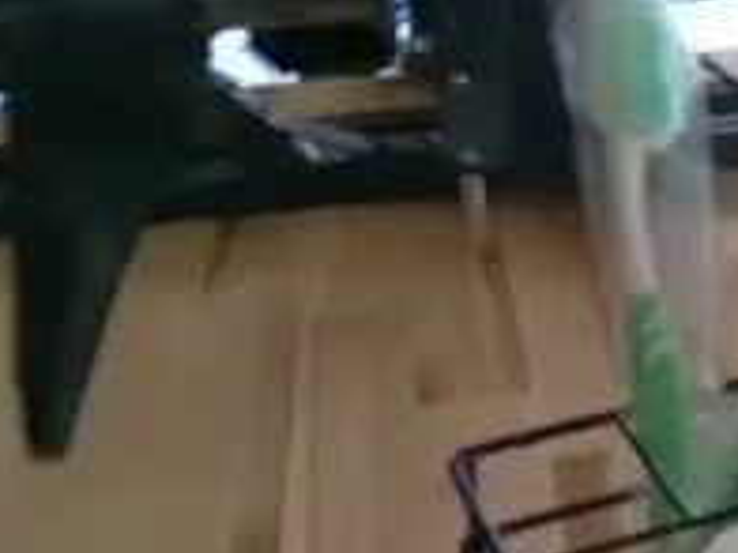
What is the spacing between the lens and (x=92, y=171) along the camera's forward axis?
232 mm

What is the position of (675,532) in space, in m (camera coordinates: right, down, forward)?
(0.058, 0.048, 0.221)

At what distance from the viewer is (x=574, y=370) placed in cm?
45.6

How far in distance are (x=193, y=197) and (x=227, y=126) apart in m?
0.04

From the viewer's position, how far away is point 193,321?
52.6cm

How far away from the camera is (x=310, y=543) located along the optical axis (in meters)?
0.39

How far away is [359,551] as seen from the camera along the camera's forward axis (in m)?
0.38

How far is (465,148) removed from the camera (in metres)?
0.60

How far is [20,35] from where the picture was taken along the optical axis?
0.23 metres

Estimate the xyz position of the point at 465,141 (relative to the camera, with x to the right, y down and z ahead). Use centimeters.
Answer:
(4.9, -6.5, 60.4)

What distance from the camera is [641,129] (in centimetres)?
20.6

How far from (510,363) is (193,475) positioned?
0.407 feet

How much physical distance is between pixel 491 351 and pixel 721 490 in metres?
0.25

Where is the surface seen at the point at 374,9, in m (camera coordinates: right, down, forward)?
(0.002, -0.049, 0.234)

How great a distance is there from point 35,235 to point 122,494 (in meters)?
0.21

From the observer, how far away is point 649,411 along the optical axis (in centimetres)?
23.8

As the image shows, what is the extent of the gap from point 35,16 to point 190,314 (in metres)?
0.31
